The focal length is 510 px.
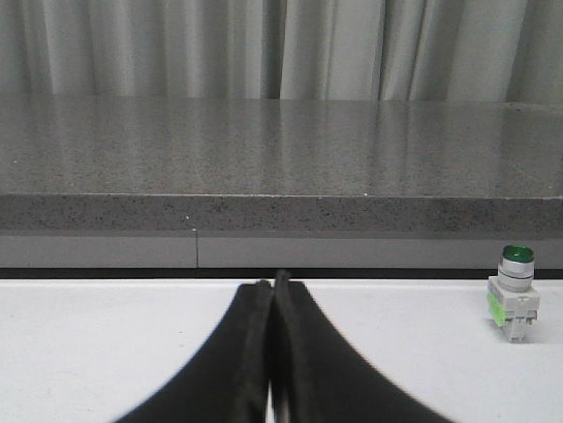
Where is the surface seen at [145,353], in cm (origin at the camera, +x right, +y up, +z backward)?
(-11.4, -11.8, -42.7)

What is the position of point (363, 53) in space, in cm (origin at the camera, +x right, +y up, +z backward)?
(16.7, 32.5, -103.9)

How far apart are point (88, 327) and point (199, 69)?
2.348 ft

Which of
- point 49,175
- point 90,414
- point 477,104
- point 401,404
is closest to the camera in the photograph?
point 401,404

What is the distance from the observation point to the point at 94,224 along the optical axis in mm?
514

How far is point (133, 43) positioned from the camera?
3.385 ft

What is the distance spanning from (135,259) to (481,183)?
0.384 metres

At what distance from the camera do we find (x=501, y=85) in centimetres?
111.3

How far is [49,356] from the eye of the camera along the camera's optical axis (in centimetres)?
42.0

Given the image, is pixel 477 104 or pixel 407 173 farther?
pixel 477 104

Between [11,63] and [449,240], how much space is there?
3.198ft

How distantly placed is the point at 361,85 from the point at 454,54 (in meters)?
0.229

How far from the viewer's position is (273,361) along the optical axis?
10.6 cm

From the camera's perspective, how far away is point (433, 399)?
385 mm

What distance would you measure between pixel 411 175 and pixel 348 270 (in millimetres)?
131

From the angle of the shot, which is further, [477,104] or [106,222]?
[477,104]

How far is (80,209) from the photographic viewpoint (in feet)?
1.665

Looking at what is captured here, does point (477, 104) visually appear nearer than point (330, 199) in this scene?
No

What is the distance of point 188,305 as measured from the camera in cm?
49.6

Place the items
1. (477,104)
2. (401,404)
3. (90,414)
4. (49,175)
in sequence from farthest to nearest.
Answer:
(477,104) > (49,175) > (90,414) > (401,404)

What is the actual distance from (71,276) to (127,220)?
0.100m

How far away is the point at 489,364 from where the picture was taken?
425 millimetres

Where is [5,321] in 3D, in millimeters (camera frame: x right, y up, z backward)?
(-253, -100, -465)
